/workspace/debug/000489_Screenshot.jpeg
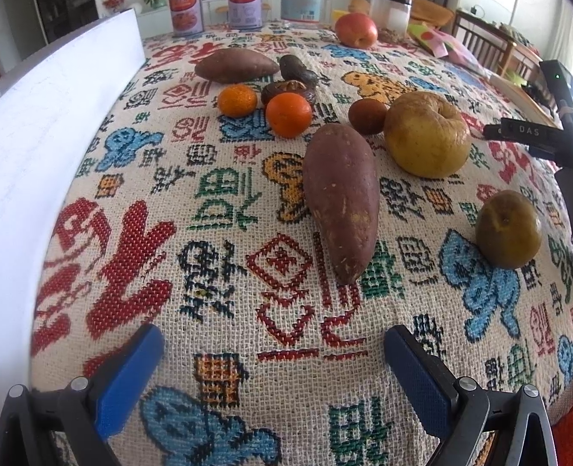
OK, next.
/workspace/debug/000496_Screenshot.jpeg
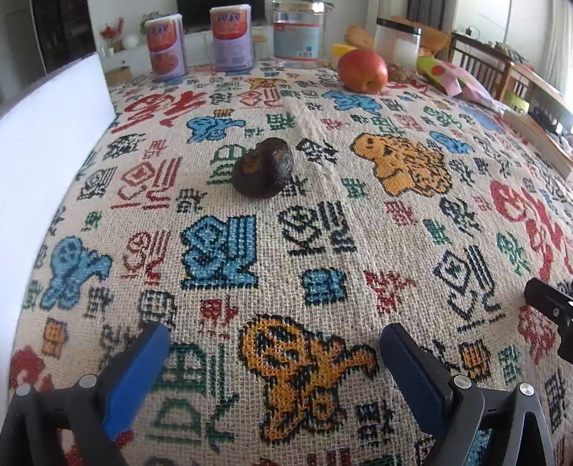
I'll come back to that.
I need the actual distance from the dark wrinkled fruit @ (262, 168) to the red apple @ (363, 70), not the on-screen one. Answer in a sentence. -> The segment joining the dark wrinkled fruit @ (262, 168) and the red apple @ (363, 70) has a length of 0.240 m.
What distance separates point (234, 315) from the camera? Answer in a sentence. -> The camera is separated from point (234, 315) by 0.116 m.
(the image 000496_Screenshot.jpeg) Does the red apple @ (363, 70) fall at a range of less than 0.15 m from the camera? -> no
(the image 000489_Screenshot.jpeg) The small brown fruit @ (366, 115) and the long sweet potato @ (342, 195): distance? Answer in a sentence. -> From the small brown fruit @ (366, 115) to the long sweet potato @ (342, 195) it is 0.100 m.
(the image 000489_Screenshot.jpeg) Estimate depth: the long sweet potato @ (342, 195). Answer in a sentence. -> The scene depth at the long sweet potato @ (342, 195) is 0.116 m.
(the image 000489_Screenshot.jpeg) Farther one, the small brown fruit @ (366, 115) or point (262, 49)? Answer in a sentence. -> Out of the small brown fruit @ (366, 115) and point (262, 49), the one further from the camera is point (262, 49).
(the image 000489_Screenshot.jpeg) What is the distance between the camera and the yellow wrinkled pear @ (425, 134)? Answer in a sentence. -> The scene depth at the yellow wrinkled pear @ (425, 134) is 0.136 m.
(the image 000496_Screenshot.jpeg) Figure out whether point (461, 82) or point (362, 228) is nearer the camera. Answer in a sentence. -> Between point (362, 228) and point (461, 82), the one closer to the camera is point (362, 228).
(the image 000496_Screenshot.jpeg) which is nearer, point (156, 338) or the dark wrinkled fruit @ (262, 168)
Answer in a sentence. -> Of point (156, 338) and the dark wrinkled fruit @ (262, 168), the camera is closer to point (156, 338).
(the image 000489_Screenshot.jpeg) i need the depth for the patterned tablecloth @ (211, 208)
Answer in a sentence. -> The camera sees the patterned tablecloth @ (211, 208) at a depth of 0.146 m.
